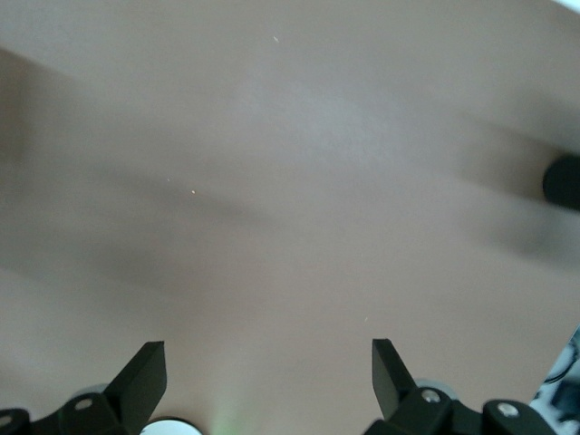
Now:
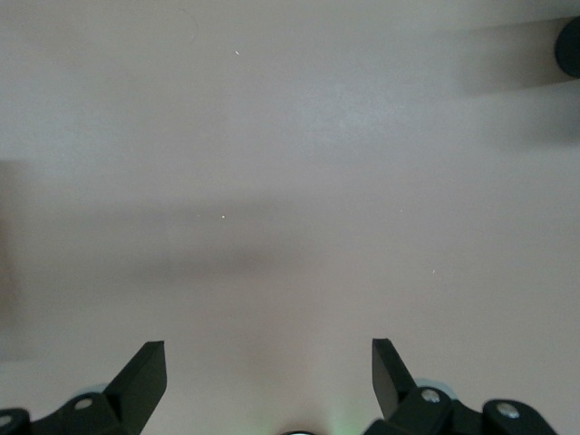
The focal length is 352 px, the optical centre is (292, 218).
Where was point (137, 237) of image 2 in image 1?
[94, 175]
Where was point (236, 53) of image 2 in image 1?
[275, 39]
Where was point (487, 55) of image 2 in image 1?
[492, 151]
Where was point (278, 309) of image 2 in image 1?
[210, 299]
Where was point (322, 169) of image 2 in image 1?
[308, 186]
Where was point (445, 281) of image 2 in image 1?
[372, 330]
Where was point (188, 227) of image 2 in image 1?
[153, 186]
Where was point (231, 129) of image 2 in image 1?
[238, 110]
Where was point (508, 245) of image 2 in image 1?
[438, 319]
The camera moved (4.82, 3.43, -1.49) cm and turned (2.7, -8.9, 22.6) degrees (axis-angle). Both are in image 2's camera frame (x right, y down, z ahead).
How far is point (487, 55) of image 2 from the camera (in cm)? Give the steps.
Same point in image 1: (492, 151)
Lens distortion: small
Without the rotation = (492, 151) rotated by (-2.7, 8.9, -22.6) degrees = (523, 73)
Disparity in x = 523 - 487 = 36 px
Pixels from centre = 523 - 292 = 231 px
Depth = (focal length * move right - pixels from centre * move ahead) / disparity = (352 * 4.82 - 231 * (-1.49)) / 36 = (1696.64 - (-344.19)) / 36 = 2040.83 / 36 = 56.7 cm
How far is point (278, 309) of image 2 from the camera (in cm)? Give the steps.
Same point in image 1: (210, 299)
Lens distortion: small
Without the rotation = (210, 299) rotated by (-2.7, 8.9, -22.6) degrees = (304, 330)
Disparity in x = 304 - 278 = 26 px
Pixels from centre = 304 - 292 = 12 px
Depth = (focal length * move right - pixels from centre * move ahead) / disparity = (352 * 4.82 - 12 * (-1.49)) / 26 = (1696.64 - (-17.88)) / 26 = 1714.52 / 26 = 65.9 cm
